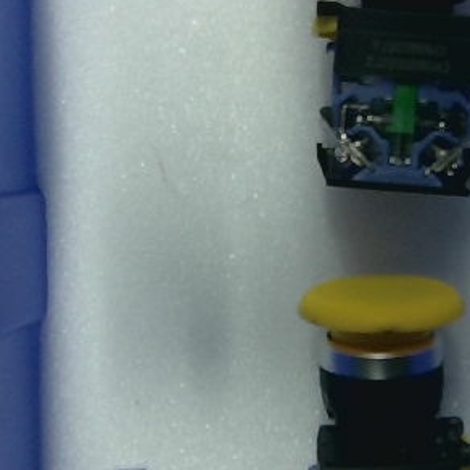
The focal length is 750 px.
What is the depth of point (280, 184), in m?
0.193
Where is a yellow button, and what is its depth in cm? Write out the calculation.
Pixel: (359, 303)
Opposite edges: (300, 305), (462, 305)
Apparent size = 462 - 300 = 162 px
Real size ≈ 4.0 cm
Distance from the camera = focal length * real size / apparent size = 750 * 4.0 / 162 = 18.5 cm
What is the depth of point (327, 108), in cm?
16.4
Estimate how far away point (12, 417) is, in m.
0.179
